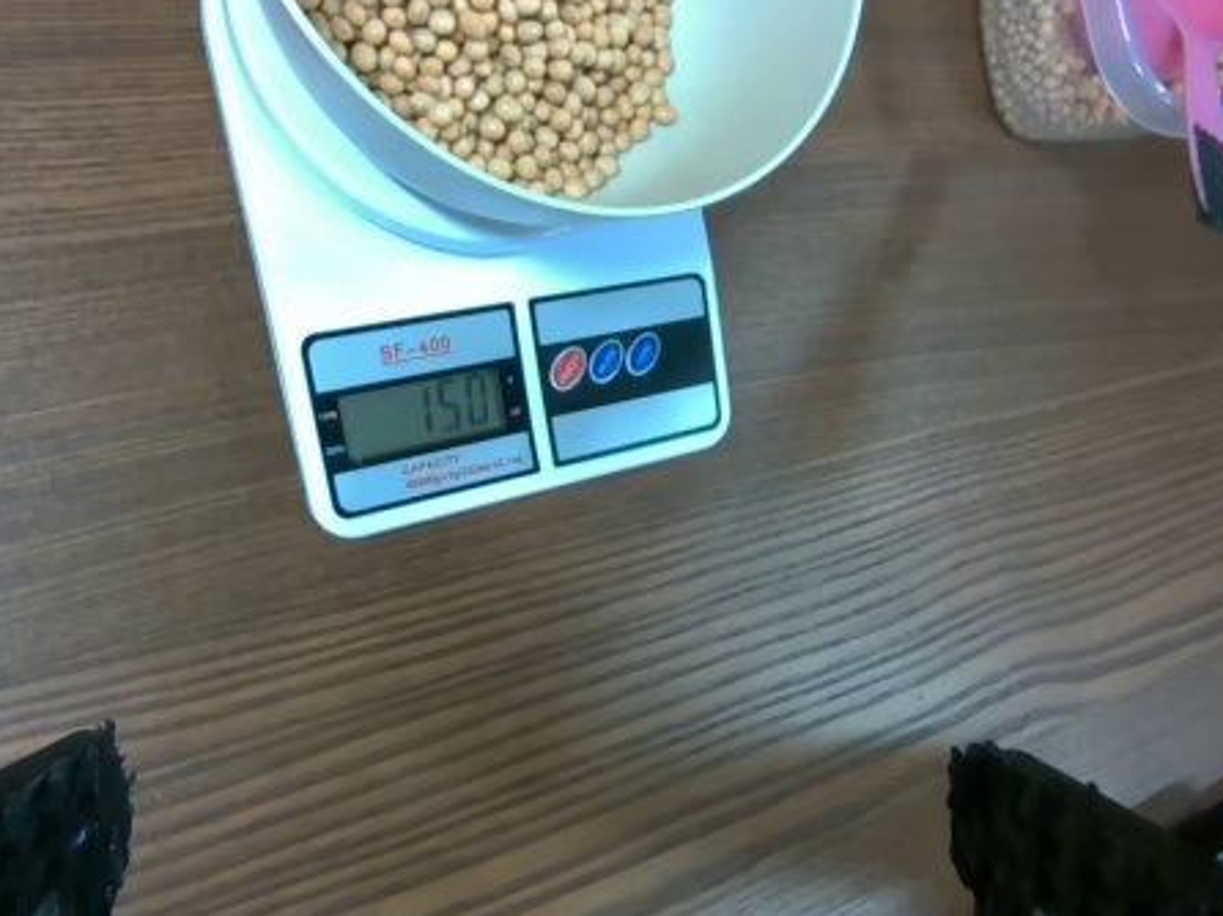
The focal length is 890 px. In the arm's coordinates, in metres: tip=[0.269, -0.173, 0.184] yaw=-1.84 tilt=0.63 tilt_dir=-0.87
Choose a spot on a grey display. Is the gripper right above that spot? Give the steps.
Grey display: pixel (434, 412)
Where the gripper would land: (313, 608)
Offset right in the image ≈ 0.032 m
Offset up in the image ≈ 0.061 m
Image right, in the arm's axes = (cos(yaw), sin(yaw)) = (cos(-1.84), sin(-1.84)) = (-0.266, -0.964)
Image up, in the arm's axes = (-sin(yaw), cos(yaw)) = (0.964, -0.266)
Move = offset right × image right + offset up × image up = 0.032 × (-0.266, -0.964) + 0.061 × (0.964, -0.266) = (0.050, -0.047) m
New position = tip + move = (0.269, -0.173) + (0.050, -0.047) = (0.319, -0.220) m
Length of the move = √(0.050² + (-0.047)²) = 0.069 m
Lined up (within 0.02 m)? 0.069 ≥ 0.02, so no
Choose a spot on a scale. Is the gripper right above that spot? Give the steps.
Scale: pixel (500, 349)
Where the gripper would land: (313, 608)
Offset right in the image ≈ 0.052 m
Offset up in the image ≈ 0.082 m
Image right, in the arm's axes = (cos(yaw), sin(yaw)) = (cos(-1.84), sin(-1.84)) = (-0.266, -0.964)
Image up, in the arm's axes = (-sin(yaw), cos(yaw)) = (0.964, -0.266)
Move = offset right × image right + offset up × image up = 0.052 × (-0.266, -0.964) + 0.082 × (0.964, -0.266) = (0.065, -0.072) m
New position = tip + move = (0.269, -0.173) + (0.065, -0.072) = (0.334, -0.245) m
Length of the move = √(0.065² + (-0.072)²) = 0.097 m
Lined up (within 0.02 m)? 0.097 ≥ 0.02, so no
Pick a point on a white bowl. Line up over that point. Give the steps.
White bowl: pixel (763, 31)
Where the gripper would land: (313, 608)
Offset right in the image ≈ 0.114 m
Offset up in the image ≈ 0.172 m
Image right, in the arm's axes = (cos(yaw), sin(yaw)) = (cos(-1.84), sin(-1.84)) = (-0.266, -0.964)
Image up, in the arm's axes = (-sin(yaw), cos(yaw)) = (0.964, -0.266)
Move = offset right × image right + offset up × image up = 0.114 × (-0.266, -0.964) + 0.172 × (0.964, -0.266) = (0.135, -0.156) m
New position = tip + move = (0.269, -0.173) + (0.135, -0.156) = (0.404, -0.329) m
Length of the move = √(0.135² + (-0.156)²) = 0.206 m
Lined up before moving (within 0.02 m)? 0.206 ≥ 0.02, so no
